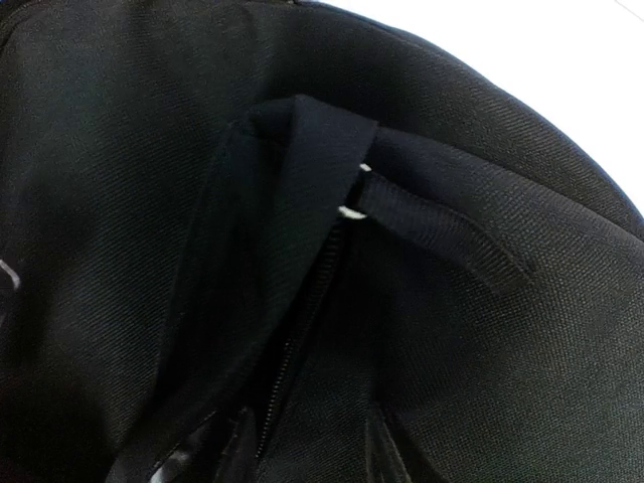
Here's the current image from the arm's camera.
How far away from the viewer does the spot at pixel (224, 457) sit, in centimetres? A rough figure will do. About 7cm.
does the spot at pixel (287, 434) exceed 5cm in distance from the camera Yep.
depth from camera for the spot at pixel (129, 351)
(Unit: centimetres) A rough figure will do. About 10cm.
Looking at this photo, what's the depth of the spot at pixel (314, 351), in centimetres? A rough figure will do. About 9cm.
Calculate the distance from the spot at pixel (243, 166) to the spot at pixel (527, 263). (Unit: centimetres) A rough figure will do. About 8cm.
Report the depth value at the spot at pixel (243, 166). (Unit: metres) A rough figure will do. About 0.10m.
